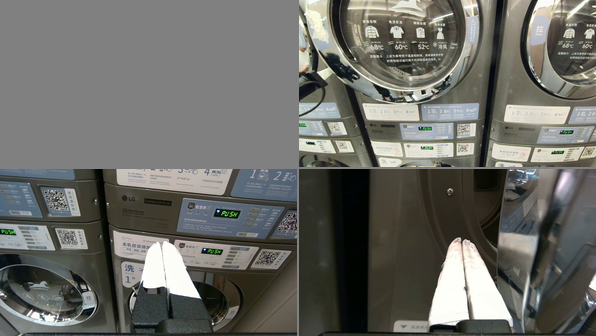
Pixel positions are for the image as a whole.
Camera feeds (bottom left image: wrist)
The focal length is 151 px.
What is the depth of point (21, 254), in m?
0.577
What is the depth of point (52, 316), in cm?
85.5
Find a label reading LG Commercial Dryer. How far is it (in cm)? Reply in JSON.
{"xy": [158, 201], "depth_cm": 42.0}
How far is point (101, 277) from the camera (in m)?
0.679
